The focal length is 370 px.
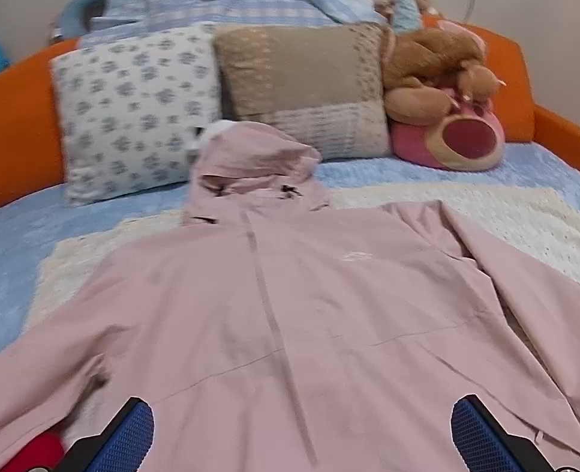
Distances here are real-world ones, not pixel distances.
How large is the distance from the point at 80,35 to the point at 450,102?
1094 mm

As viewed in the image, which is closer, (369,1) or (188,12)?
(188,12)

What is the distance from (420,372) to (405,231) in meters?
0.25

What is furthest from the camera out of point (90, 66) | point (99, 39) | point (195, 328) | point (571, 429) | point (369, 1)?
point (369, 1)

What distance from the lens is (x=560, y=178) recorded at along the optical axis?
35.18 inches

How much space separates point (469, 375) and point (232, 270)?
1.122 feet

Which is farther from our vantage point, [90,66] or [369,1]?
[369,1]

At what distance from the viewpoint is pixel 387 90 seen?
0.88m

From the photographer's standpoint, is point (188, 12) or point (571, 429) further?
point (188, 12)

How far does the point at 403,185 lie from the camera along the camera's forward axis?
0.79m

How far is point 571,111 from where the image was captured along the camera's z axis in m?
1.88

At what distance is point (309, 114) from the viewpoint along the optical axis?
816mm

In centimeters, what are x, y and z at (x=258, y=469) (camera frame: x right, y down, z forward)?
(-3.1, 21.2, 28.8)

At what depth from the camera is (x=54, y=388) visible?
33.3cm

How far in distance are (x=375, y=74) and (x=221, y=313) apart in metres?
0.70

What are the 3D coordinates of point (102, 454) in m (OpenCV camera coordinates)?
(-0.049, 0.054, 0.074)

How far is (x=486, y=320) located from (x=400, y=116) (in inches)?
24.87

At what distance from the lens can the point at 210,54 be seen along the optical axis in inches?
30.64

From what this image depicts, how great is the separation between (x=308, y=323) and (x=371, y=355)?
0.273 feet

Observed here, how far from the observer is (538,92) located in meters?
1.45

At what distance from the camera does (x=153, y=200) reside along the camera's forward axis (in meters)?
0.78

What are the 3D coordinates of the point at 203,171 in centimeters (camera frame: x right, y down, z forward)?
(-16.6, -12.7, 69.0)

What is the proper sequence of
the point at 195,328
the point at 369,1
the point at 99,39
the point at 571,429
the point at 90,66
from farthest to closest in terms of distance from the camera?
the point at 369,1, the point at 99,39, the point at 90,66, the point at 195,328, the point at 571,429
